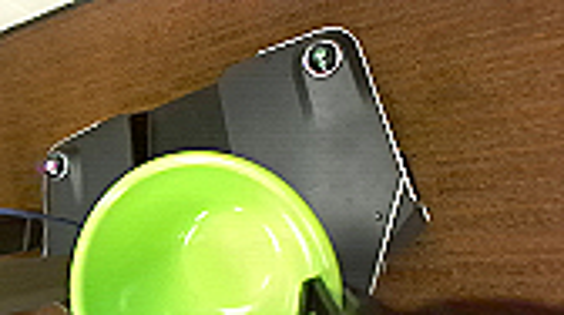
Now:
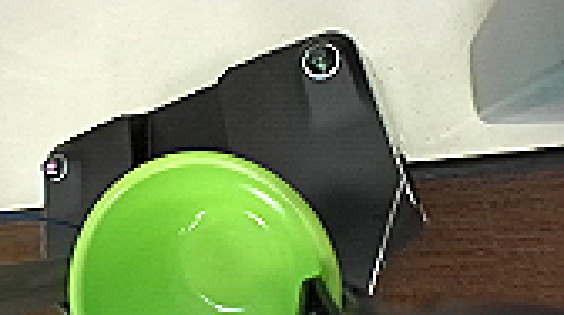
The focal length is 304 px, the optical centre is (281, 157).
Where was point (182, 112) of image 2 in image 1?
[183, 111]
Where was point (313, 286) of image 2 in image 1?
moved
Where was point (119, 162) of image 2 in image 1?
[119, 161]
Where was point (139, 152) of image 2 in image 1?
[139, 151]
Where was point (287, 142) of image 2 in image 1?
[287, 141]
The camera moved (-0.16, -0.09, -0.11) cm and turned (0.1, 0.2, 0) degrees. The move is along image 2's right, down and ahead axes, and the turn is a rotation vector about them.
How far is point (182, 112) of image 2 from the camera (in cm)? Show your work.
In image 1: (183, 111)
Lens distortion: small
Without the rotation = (183, 111) rotated by (-0.1, -0.2, 0) degrees = (182, 111)
Shift in y = 111 - 112 = -1 px, too small to triangulate
Estimated depth ≈ 56.7 cm
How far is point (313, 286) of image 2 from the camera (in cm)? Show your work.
In image 1: it moved, so can't triangulate
Estimated depth ≈ 14.6 cm
